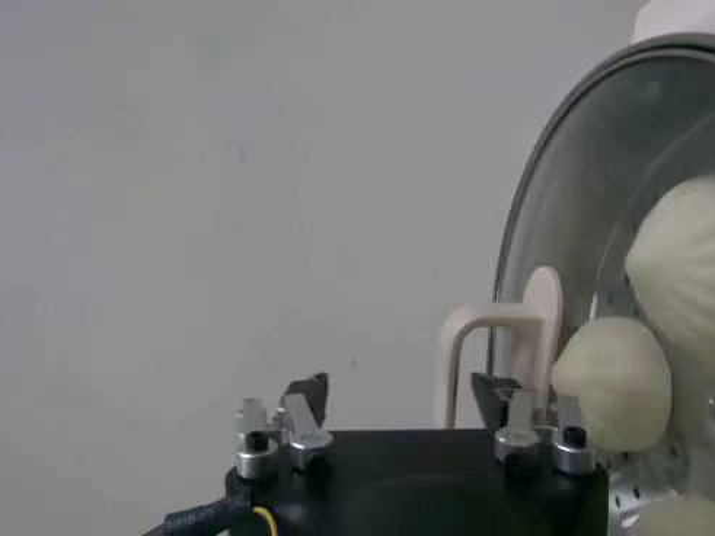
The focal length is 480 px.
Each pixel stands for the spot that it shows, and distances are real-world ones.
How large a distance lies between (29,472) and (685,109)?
0.723 m

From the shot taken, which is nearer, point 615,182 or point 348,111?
point 615,182

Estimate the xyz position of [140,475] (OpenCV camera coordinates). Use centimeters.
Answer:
(-25.9, 24.8, 57.5)

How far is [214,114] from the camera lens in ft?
1.738

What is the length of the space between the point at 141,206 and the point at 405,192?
0.294 m

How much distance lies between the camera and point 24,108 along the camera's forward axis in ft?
1.746

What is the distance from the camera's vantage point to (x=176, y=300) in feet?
1.812

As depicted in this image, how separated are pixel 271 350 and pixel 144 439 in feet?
0.613

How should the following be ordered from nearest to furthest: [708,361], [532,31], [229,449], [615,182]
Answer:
[708,361]
[615,182]
[532,31]
[229,449]

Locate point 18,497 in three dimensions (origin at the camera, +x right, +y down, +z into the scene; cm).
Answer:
(-40.4, 27.3, 57.8)

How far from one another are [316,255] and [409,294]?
0.115 meters

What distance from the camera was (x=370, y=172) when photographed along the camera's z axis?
531 mm

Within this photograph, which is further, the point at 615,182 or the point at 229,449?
the point at 229,449

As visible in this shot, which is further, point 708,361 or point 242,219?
point 242,219

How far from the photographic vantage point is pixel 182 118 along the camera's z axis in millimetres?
531

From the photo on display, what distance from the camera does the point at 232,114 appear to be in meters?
0.529

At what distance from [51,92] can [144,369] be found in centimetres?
32.1

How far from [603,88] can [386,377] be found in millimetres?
410

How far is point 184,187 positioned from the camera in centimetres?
53.9

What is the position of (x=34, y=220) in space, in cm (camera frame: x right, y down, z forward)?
(-36.1, -5.3, 54.5)

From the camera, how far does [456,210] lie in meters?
0.531

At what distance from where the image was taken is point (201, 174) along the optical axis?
53.7cm

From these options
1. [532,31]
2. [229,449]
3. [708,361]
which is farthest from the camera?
[229,449]
